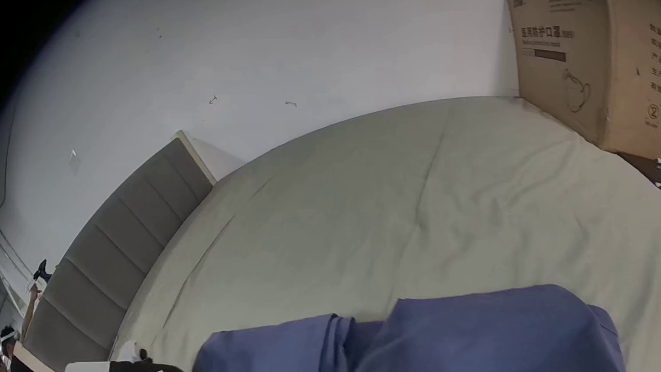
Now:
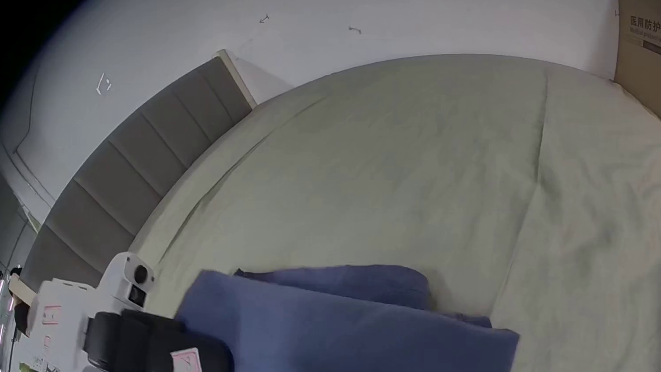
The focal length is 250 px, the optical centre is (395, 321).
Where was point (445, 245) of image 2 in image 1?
[355, 284]
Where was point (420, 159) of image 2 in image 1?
[341, 227]
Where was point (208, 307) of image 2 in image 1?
[219, 347]
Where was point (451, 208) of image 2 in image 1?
[359, 259]
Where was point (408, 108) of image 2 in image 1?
[334, 182]
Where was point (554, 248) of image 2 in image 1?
[423, 268]
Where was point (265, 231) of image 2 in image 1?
[247, 295]
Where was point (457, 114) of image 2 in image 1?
[367, 181]
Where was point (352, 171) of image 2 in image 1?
[298, 244]
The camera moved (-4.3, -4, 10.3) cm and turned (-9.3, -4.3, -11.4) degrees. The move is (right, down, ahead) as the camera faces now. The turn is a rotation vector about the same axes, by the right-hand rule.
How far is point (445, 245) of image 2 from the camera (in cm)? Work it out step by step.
In image 1: (355, 284)
Lens distortion: small
With the camera's turn undone = (355, 284) rotated by (9.3, 4.3, 11.4) degrees = (385, 236)
Shift in x = 385 - 445 = -60 px
Pixels from centre = 385 - 395 = -10 px
Depth = (focal length * move right - pixels from centre * move ahead) / shift = (250 * (-4.3) - (-10) * 10.3) / (-60) = (-1075 - (-103)) / (-60) = -972 / (-60) = 16.2 cm
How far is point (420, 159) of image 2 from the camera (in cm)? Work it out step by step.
In image 1: (341, 227)
Lens distortion: too large to triangulate
Estimated depth ≈ 20.4 cm
